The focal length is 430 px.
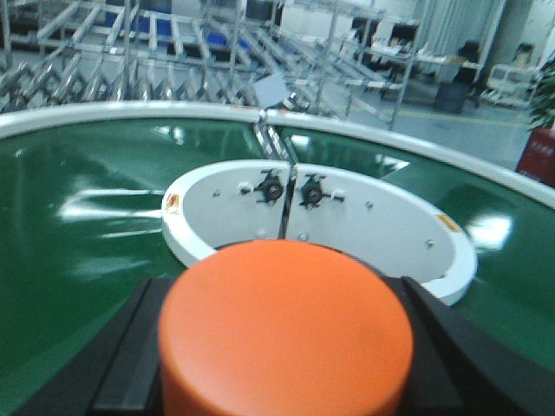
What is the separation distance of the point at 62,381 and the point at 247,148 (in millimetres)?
1208

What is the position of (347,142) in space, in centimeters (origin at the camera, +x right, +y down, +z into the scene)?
(24.7, -18.3, 150.7)

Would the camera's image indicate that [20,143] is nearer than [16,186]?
No

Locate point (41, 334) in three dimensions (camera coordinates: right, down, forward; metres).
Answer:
(-0.293, 0.175, 0.534)

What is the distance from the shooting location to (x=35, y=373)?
1.589ft

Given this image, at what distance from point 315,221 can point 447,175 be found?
0.494m

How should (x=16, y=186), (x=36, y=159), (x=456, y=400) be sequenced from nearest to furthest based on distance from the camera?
(x=456, y=400) < (x=16, y=186) < (x=36, y=159)

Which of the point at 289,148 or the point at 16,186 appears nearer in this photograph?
the point at 16,186

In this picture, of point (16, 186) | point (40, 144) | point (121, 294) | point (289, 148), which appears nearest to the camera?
point (121, 294)

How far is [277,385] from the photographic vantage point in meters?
0.072

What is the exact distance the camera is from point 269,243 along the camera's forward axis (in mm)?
104

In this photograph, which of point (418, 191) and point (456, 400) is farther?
point (418, 191)

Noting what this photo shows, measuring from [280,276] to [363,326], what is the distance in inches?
0.80

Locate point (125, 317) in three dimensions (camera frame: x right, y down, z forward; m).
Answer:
(-0.036, 0.029, 0.102)

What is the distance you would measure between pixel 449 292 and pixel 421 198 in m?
0.491

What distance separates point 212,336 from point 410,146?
60.22 inches

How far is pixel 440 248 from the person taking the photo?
0.905 m

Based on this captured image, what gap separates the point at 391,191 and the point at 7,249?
31.98 inches

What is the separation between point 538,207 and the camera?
4.007ft

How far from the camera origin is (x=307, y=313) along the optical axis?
8.6cm

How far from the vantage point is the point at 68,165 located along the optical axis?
3.196 feet

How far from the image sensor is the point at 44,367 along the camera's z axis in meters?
0.493

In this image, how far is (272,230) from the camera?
3.775 feet
